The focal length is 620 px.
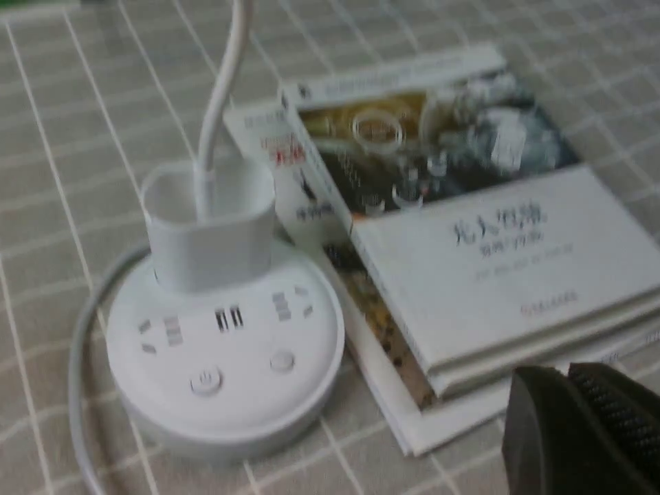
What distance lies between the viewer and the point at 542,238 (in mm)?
404

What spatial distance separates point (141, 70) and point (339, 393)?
0.315 m

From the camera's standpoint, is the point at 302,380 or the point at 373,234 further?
the point at 373,234

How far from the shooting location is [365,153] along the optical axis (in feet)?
1.406

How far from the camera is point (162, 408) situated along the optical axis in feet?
1.044

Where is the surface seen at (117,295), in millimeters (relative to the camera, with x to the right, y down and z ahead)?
(-121, 28, 352)

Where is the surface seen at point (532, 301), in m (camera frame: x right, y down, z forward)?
(0.121, 0.032, 0.374)

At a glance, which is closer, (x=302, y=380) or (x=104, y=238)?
(x=302, y=380)

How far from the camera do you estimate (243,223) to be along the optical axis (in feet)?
1.105

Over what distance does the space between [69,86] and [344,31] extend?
0.239m

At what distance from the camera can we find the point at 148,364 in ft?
1.081

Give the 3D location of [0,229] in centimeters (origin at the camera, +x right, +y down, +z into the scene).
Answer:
(-21.4, -1.1, 40.5)

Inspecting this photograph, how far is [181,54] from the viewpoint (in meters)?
0.525

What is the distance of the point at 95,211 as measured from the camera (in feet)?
1.382

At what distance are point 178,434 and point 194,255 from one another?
9.5cm

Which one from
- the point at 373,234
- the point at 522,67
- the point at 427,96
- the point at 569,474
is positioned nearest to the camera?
the point at 569,474

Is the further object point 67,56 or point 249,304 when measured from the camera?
point 67,56

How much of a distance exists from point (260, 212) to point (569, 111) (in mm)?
321

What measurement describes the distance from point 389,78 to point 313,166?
0.109 m

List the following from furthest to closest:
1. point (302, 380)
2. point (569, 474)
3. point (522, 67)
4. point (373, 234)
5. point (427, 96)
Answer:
point (522, 67)
point (427, 96)
point (373, 234)
point (302, 380)
point (569, 474)

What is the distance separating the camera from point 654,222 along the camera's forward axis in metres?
0.463

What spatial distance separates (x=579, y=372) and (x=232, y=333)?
256 mm

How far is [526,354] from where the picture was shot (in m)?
0.365
